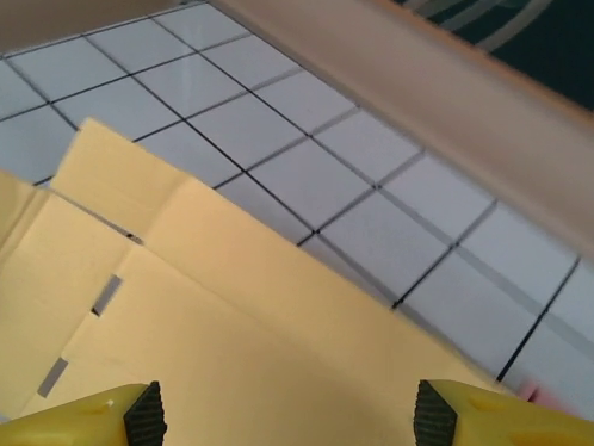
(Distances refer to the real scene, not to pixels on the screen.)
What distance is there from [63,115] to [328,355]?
0.42 meters

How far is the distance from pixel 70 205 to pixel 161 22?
1.716ft

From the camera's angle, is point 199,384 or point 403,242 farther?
point 403,242

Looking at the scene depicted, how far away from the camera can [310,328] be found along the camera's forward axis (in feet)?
0.66

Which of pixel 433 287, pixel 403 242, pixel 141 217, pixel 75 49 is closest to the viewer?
pixel 141 217

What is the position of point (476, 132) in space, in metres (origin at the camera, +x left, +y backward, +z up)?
(-0.206, -0.552, 0.103)

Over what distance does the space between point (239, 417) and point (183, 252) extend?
0.07 m

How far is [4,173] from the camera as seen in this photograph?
7.27 inches

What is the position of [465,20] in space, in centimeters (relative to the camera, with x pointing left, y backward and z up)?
(-17.8, -50.6, 21.3)

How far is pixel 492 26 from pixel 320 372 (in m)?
0.44

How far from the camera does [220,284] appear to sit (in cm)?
20.4

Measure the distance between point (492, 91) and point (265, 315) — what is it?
0.43 metres

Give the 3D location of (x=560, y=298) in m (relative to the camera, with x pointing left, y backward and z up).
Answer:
(-0.251, -0.456, -0.073)

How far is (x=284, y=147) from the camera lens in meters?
0.52

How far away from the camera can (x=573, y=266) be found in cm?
48.8

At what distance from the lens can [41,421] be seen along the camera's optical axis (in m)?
0.07

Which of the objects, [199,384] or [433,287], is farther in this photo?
[433,287]

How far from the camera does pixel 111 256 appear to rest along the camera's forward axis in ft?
0.67

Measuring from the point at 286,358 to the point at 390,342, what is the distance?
0.04 meters

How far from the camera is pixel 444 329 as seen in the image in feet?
1.33

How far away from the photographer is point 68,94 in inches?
19.89

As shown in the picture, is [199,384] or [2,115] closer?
[199,384]

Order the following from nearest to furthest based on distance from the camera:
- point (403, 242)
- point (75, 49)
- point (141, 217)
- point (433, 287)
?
point (141, 217) < point (433, 287) < point (403, 242) < point (75, 49)
